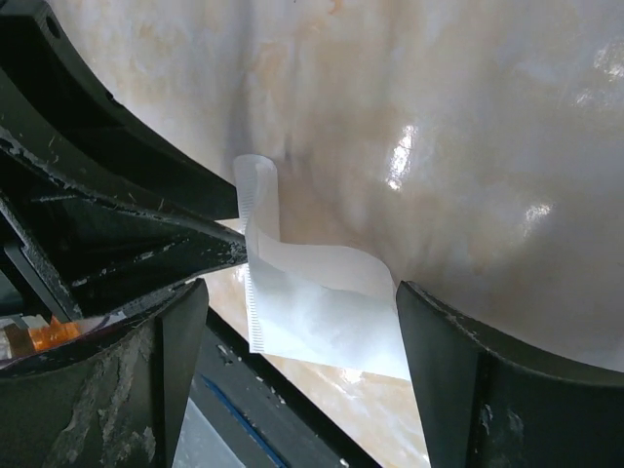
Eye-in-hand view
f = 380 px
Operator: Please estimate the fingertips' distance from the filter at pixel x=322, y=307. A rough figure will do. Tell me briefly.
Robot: About 0.03m.
